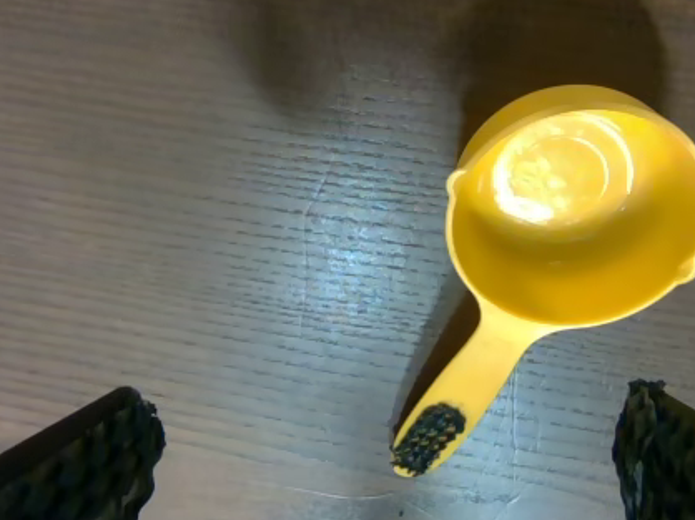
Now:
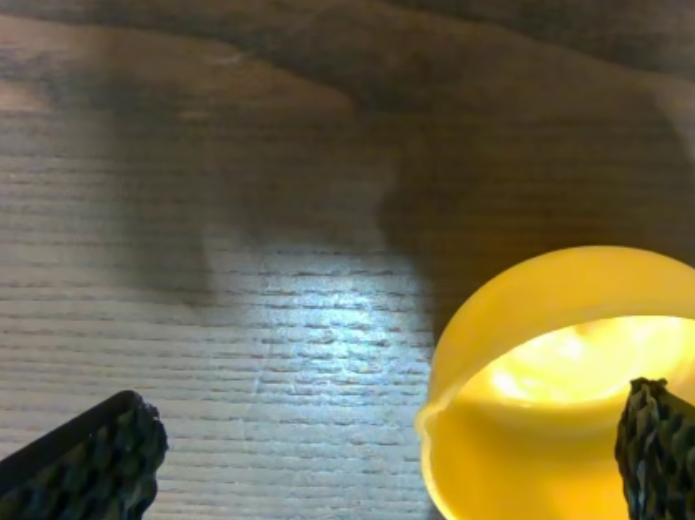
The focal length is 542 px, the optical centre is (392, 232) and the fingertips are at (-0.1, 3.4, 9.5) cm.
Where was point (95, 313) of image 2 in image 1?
[209, 114]
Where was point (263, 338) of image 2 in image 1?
[331, 147]
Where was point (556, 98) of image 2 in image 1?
out of view
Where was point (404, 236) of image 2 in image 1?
[447, 77]
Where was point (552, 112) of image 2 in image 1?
out of view
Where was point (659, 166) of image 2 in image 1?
[638, 46]
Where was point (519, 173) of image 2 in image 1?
[537, 38]
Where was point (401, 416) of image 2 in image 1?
[425, 223]
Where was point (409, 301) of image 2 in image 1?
[443, 129]
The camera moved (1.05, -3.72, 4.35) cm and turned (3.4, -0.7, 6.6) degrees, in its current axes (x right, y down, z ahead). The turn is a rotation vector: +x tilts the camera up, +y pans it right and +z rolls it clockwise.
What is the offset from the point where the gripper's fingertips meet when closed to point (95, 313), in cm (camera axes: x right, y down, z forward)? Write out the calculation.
Same point in image 1: (209, 114)
Lens distortion: small
Without the rotation = (209, 114) rotated by (-3.4, 0.7, -6.6) degrees = (208, 169)
Disparity in y = 169 - 313 = -144 px
Pixels from centre = 169 - 232 = -63 px
Depth = (focal length · move down - pixels from centre · move ahead) / disparity = (542 · (-3.72) - (-63) · 4.35) / (-144) = (-2016.24 - (-274.05)) / (-144) = -1742.19 / (-144) = 12.1 cm
Right of the camera = (x - centre x) · depth / focal length = (95 - 392) · 12.1 / 542 = -6.6 cm
Down from the camera = (y - centre y) · depth / focal length = (313 - 232) · 12.1 / 542 = 1.8 cm
Offset = (right, down, depth) - fingertips = (-6.6, 1.8, 12.1) - (-0.1, 3.4, 9.5) = (-6.5, -1.6, 2.6) cm
Between the fingers? no
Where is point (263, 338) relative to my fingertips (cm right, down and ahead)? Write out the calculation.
Same point in image 1: (331, 147)
Lens distortion: small
Without the rotation = (331, 147) rotated by (-3.4, 0.7, -6.6) degrees = (331, 187)
Disparity in y = 187 - 338 = -151 px
Pixels from centre = 187 - 232 = -45 px
Depth = (focal length · move down - pixels from centre · move ahead) / disparity = (542 · (-3.72) - (-45) · 4.35) / (-151) = (-2016.24 - (-195.75)) / (-151) = -1820.49 / (-151) = 12.1 cm
Right of the camera = (x - centre x) · depth / focal length = (263 - 392) · 12.1 / 542 = -2.9 cm
Down from the camera = (y - centre y) · depth / focal length = (338 - 232) · 12.1 / 542 = 2.4 cm
Offset = (right, down, depth) - fingertips = (-2.9, 2.4, 12.1) - (-0.1, 3.4, 9.5) = (-2.8, -1.0, 2.6) cm
Between the fingers? no
